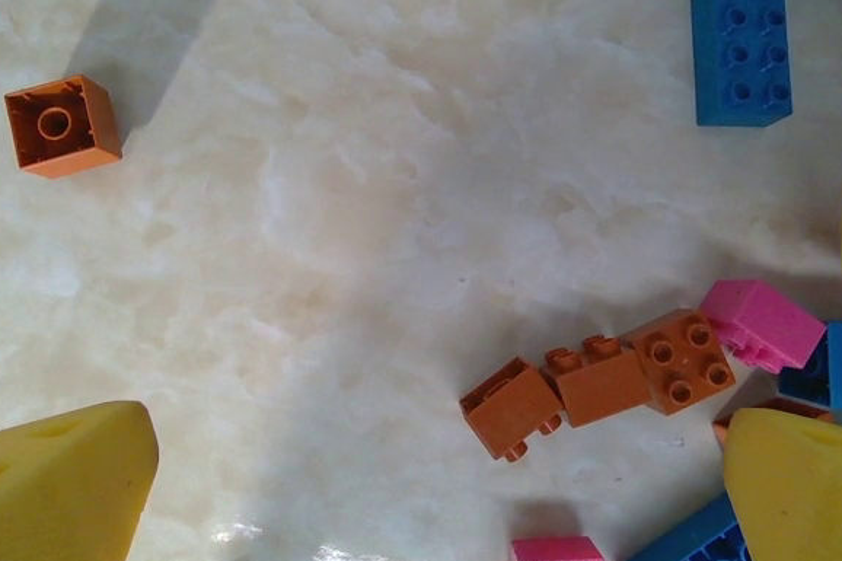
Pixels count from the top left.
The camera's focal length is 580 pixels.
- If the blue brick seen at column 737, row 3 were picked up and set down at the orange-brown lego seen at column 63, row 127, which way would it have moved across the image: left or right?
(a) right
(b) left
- (b)
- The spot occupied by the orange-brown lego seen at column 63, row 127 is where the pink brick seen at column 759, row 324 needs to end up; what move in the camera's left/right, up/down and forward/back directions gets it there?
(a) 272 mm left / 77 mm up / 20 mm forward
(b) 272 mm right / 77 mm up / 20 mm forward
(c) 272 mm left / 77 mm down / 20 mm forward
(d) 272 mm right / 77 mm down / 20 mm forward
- (a)
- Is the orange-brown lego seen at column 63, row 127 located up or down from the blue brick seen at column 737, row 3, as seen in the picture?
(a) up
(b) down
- (b)
